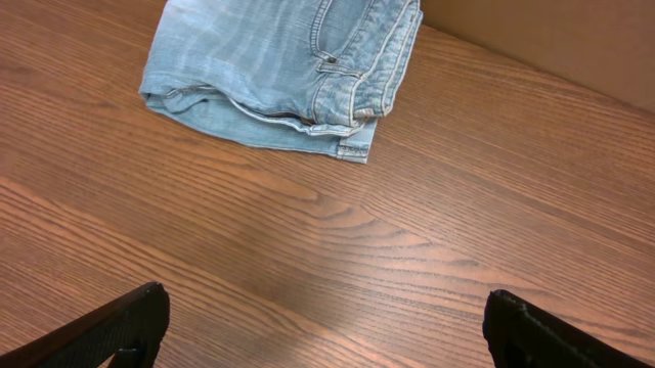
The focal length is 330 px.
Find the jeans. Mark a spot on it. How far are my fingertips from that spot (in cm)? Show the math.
Where the fingertips would meet: at (325, 302), depth ≈ 9.5 cm
Jeans: at (273, 72), depth ≈ 34.0 cm
Ahead = object depth - fingertip depth = 34.0 - 9.5 = 24.5 cm
Right of the fingertips ≈ -5.6 cm
Down from the fingertips ≈ -15.0 cm
Total distance = √(ahead² + right² + down²) = √(24.5² + (-5.6)² + (-15.0)²) = 29.3 cm
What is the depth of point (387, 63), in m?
0.332
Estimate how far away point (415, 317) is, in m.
0.341
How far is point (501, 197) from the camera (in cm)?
37.4
